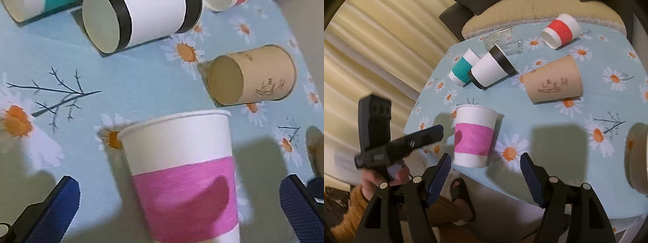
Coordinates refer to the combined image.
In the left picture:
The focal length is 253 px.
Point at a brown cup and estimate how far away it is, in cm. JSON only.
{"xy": [252, 80], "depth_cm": 23.5}
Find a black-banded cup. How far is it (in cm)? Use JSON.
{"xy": [140, 11], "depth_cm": 17.9}
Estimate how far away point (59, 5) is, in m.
0.173
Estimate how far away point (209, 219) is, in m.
0.129
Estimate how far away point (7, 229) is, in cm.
6.3
